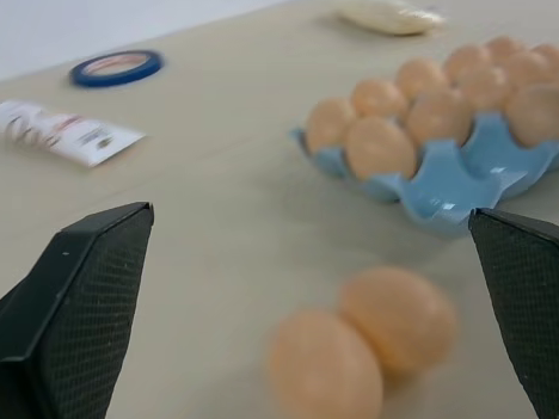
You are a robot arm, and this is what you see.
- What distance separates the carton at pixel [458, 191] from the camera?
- 259 mm.
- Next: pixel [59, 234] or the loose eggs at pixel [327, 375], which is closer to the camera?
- Pixel [59, 234].
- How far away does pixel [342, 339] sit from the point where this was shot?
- 169 mm.
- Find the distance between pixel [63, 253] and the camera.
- 71 mm.
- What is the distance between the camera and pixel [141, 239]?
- 95 mm.
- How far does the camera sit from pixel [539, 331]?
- 78 mm.
